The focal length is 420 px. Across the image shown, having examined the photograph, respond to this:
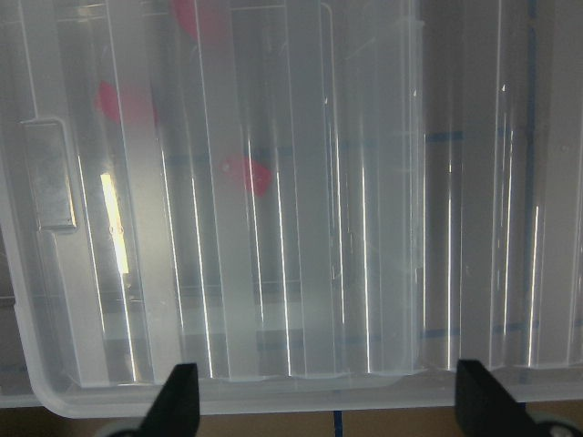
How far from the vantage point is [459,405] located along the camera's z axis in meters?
0.144

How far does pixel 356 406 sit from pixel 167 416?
244 millimetres

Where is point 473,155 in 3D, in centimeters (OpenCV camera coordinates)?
(20.2, -6.9, 48.3)

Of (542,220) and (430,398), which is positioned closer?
(430,398)

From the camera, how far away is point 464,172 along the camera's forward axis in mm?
486

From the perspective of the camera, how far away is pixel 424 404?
0.323 m

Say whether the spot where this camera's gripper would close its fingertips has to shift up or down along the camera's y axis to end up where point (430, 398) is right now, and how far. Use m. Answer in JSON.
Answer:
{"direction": "down", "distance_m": 0.082}

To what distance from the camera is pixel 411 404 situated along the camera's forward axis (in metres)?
0.323

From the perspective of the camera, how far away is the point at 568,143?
1.579 feet

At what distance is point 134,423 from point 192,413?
0.255 m

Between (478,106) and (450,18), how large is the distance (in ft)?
0.327

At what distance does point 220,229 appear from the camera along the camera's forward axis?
12.95 inches

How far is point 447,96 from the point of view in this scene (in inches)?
18.53

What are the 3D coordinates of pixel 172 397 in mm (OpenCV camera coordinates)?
(-36, 52, 121)

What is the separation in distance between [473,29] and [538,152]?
15.8 cm

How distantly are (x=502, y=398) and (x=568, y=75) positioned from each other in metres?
0.476

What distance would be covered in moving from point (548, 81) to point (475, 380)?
45.4cm

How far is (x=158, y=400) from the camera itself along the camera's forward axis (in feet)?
0.394

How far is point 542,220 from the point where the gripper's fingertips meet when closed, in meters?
0.442

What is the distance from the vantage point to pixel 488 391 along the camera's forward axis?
0.122 metres

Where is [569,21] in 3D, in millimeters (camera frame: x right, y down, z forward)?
(298, -213, 457)
